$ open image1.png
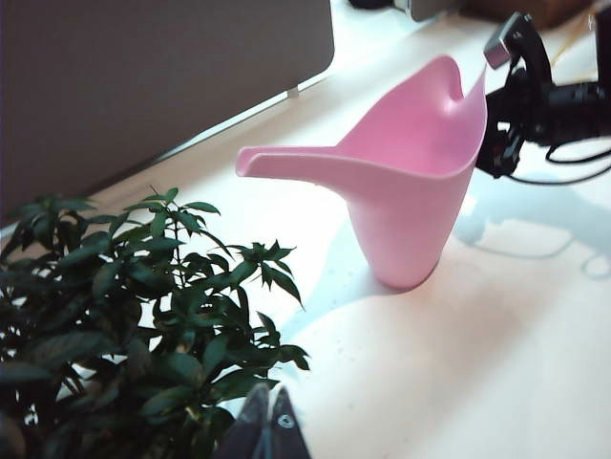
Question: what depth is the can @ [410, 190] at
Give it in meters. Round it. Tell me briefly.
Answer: Looks like 0.38 m.

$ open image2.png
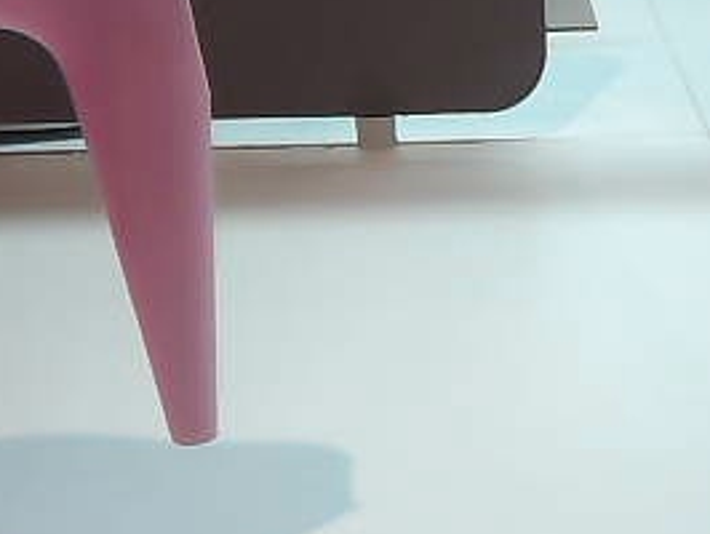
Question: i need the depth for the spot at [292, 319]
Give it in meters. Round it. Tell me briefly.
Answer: About 0.55 m from the camera.

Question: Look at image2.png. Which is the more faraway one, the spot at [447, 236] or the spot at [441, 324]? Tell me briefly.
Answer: Farther: the spot at [447, 236]

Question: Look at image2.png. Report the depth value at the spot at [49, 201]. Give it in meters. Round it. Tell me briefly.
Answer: 0.70 m.

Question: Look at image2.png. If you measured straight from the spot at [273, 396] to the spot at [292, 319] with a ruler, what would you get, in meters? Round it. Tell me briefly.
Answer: Straight line: 0.07 m.

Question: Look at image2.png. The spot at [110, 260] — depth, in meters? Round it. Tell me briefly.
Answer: Its depth is about 0.62 m.

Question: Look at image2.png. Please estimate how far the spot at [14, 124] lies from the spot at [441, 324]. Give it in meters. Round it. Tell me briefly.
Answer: Around 0.35 m, point to point.

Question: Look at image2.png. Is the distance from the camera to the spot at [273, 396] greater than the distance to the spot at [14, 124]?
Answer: No

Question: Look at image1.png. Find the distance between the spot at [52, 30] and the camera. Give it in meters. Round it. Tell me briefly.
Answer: Close to 0.57 m.

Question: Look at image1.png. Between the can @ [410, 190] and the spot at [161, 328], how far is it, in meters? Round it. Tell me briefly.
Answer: I get 0.25 m.

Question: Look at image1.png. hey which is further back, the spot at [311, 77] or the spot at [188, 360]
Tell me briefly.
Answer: I'd go with the spot at [311, 77].

